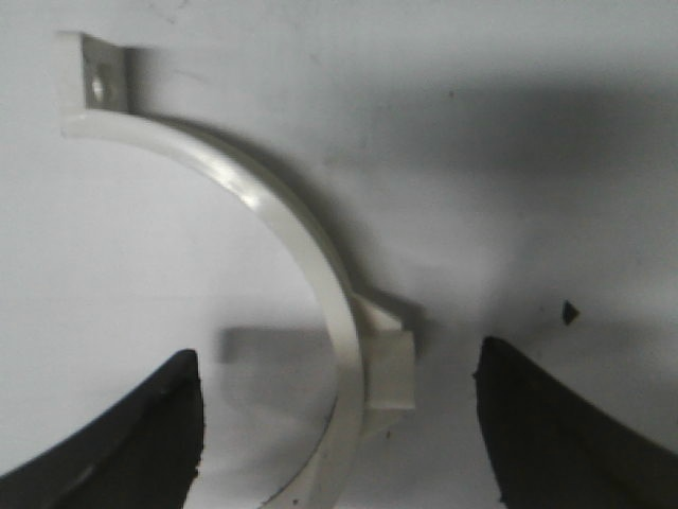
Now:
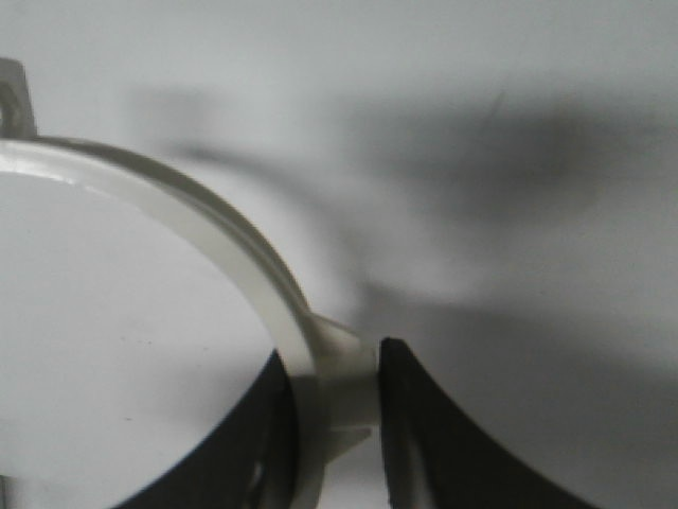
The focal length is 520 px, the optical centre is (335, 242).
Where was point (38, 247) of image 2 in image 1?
out of view
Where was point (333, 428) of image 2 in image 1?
on the gripper
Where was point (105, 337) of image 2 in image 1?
out of view
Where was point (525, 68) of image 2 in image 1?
out of view
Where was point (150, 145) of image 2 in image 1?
out of view
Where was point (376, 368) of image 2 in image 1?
on the gripper
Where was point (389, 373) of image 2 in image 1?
on the gripper
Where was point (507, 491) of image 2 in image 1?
on the gripper
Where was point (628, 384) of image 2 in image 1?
out of view
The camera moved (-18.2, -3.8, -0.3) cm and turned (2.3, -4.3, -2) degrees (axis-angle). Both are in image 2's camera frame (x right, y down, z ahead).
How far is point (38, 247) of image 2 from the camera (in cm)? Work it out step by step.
In image 1: out of view, so can't triangulate
Depth by eye ~ 16.2 cm
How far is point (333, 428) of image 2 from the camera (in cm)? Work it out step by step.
In image 1: it moves with the camera, so can't triangulate
Depth by eye ~ 10.3 cm
